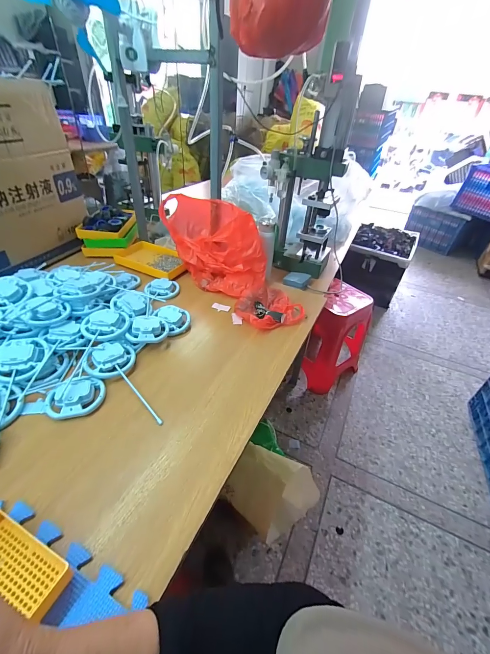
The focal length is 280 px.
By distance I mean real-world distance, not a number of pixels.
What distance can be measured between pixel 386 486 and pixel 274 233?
3.998 feet

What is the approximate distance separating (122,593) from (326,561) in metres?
0.99

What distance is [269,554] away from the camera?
3.456 ft

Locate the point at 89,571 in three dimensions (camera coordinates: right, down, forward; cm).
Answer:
(-20.0, 31.6, 36.7)

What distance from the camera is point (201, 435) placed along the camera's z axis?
529mm

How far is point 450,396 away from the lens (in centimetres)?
178.4

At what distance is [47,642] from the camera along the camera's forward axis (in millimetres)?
196

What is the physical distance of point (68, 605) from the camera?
0.34 metres

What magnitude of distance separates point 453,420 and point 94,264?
6.564ft

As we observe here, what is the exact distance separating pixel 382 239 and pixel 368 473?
1.98 metres

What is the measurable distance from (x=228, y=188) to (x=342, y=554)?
4.837 ft

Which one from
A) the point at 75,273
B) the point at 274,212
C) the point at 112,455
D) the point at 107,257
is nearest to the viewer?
the point at 112,455

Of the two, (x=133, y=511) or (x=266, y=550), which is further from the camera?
(x=266, y=550)

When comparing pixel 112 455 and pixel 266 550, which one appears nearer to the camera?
pixel 112 455

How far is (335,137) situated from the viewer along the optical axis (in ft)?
2.91

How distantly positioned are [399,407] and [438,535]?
0.65 metres

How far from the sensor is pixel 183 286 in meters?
0.94

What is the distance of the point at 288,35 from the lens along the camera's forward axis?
1.896ft

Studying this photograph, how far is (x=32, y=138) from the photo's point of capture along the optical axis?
859 mm

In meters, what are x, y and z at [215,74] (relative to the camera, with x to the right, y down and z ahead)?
(-0.075, -0.640, 0.720)

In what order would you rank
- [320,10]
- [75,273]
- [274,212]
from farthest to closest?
[274,212] > [75,273] > [320,10]

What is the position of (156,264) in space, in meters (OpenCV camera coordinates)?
(-0.321, -0.229, 1.032)
